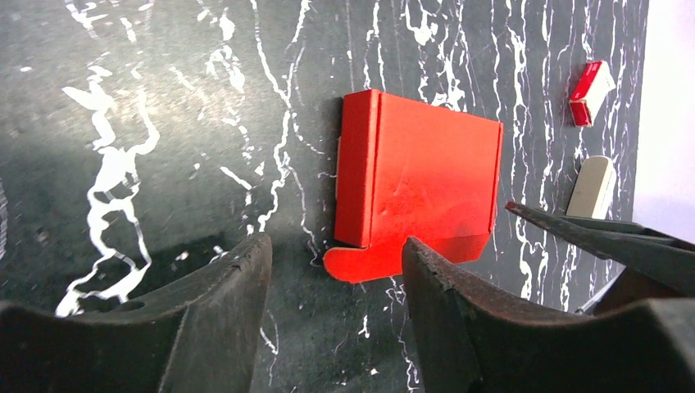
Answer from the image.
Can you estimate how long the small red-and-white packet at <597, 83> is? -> 3.0 inches.
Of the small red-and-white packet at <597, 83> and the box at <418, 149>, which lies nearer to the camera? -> The box.
